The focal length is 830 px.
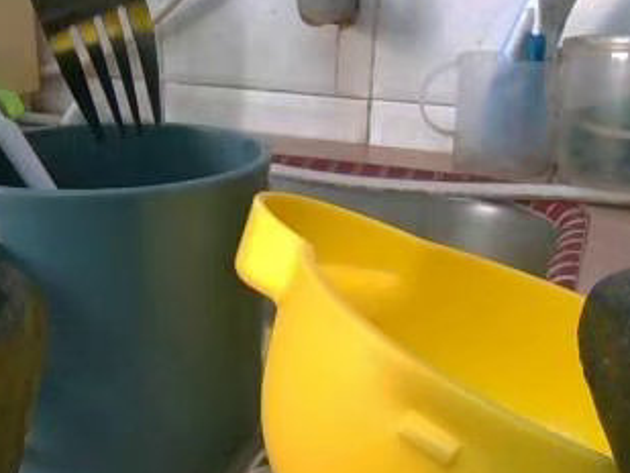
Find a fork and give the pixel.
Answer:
[90, 9]

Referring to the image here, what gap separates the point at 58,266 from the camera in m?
0.18

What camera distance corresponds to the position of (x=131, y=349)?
0.19 m

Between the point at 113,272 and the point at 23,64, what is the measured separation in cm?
59.3

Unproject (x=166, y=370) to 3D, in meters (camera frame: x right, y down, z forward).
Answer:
(-0.035, 0.032, 0.190)

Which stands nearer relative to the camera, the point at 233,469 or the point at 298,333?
the point at 298,333

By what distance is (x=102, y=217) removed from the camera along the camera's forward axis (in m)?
0.17

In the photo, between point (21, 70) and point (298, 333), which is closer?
point (298, 333)

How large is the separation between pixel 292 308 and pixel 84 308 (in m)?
0.06

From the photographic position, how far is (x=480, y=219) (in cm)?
55.5

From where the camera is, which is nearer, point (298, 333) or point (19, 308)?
point (19, 308)

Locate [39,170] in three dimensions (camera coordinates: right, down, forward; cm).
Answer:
(-7.2, -1.7, 21.1)

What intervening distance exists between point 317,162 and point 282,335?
47.9cm

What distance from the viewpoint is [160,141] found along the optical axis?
241 mm

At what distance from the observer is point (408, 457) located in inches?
4.52

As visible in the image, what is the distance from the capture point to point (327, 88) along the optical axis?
0.67 m

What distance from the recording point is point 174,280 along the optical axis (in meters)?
0.18
